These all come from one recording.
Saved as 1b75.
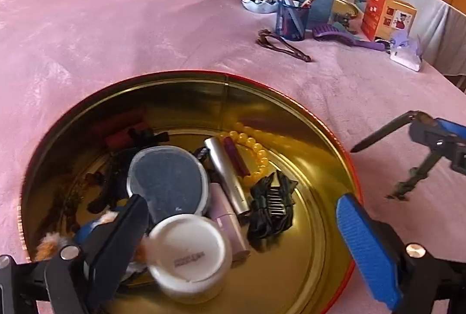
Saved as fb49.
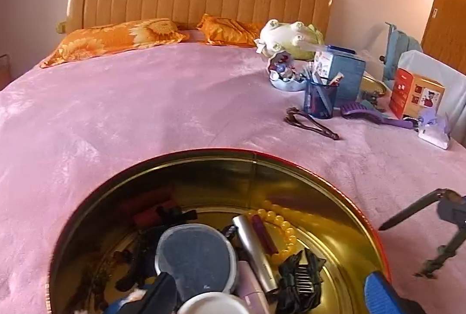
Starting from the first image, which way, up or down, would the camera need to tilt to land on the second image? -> Up
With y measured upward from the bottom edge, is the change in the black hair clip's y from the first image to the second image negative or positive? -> Negative
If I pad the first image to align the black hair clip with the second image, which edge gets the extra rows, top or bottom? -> Top
